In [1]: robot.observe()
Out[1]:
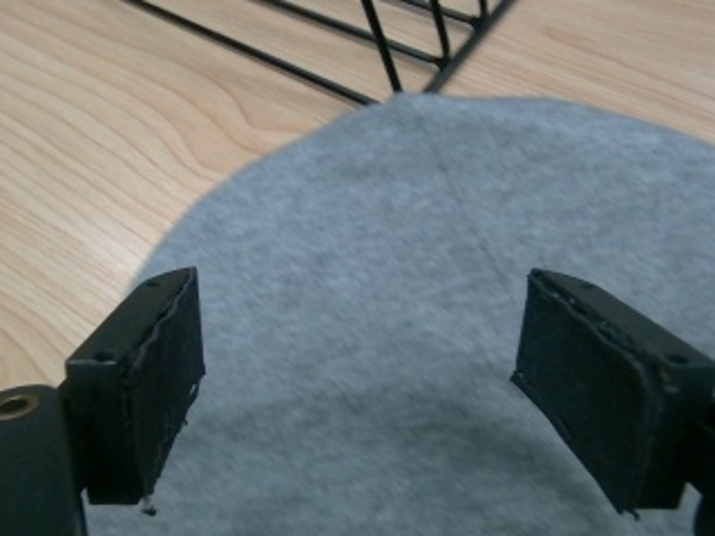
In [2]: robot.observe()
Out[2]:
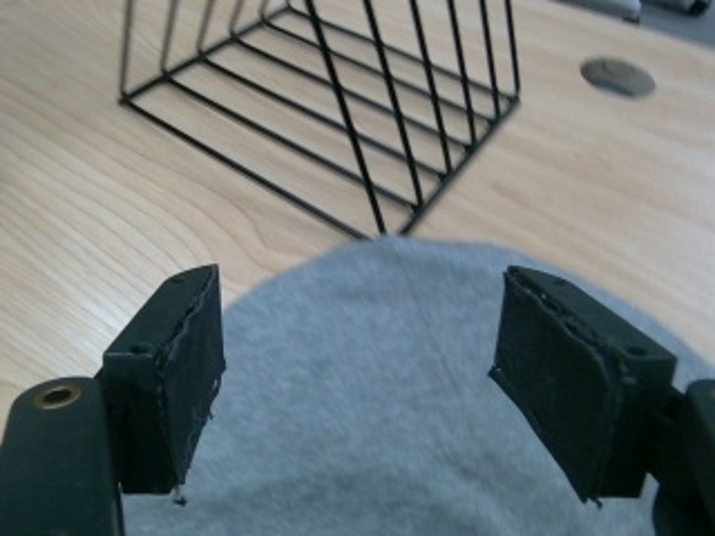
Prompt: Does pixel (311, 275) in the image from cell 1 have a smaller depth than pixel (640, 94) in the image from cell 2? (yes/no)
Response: Yes.

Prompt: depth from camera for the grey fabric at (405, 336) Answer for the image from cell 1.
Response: About 14.0 centimeters.

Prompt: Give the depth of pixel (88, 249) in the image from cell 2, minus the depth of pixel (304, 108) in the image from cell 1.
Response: 3.2 centimeters.

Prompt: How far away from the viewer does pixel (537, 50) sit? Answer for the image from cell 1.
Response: About 20.1 centimeters.

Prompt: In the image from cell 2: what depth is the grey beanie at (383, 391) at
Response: About 19.0 centimeters.

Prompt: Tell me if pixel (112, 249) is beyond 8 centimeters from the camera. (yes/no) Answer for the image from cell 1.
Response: Yes.

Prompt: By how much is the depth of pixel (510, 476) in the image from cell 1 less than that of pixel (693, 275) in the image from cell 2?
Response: 12.2 centimeters.

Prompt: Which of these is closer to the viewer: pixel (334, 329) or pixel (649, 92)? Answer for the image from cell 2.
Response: Pixel (334, 329).

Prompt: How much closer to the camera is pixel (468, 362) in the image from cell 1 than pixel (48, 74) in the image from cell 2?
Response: 15.8 centimeters.

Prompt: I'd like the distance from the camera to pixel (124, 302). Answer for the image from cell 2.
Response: About 20.2 centimeters.

